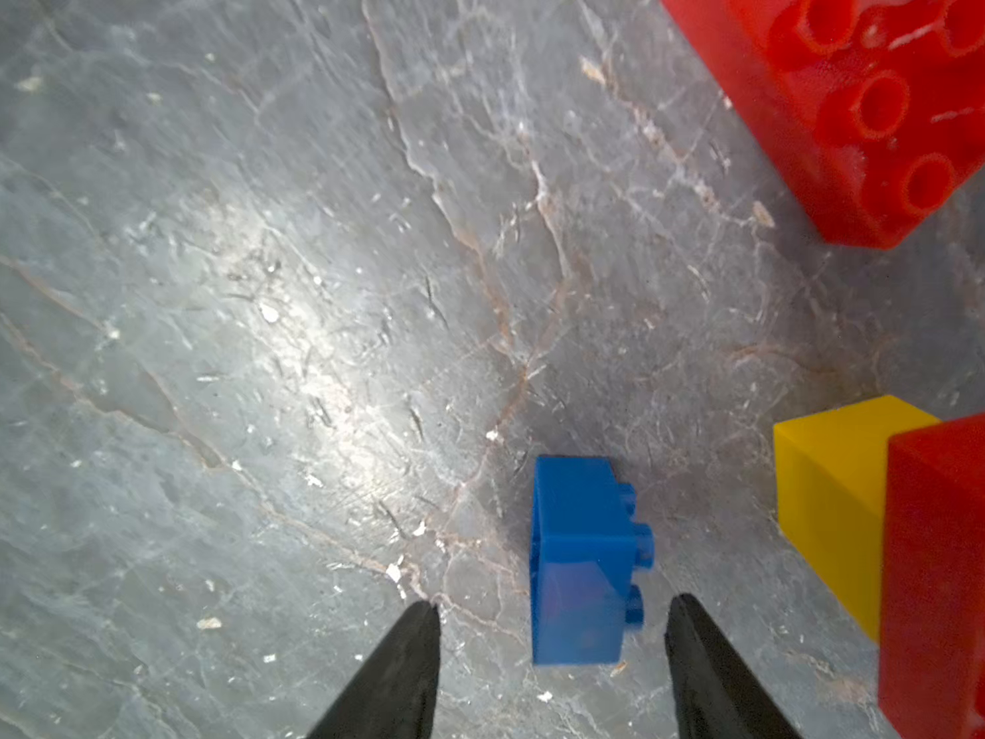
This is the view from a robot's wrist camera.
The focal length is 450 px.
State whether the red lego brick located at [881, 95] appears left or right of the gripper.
right
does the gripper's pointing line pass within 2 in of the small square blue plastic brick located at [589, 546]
yes
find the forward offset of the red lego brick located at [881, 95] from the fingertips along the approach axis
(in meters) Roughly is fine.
0.03 m
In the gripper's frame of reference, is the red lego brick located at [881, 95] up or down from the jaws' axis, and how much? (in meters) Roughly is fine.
0.10 m up
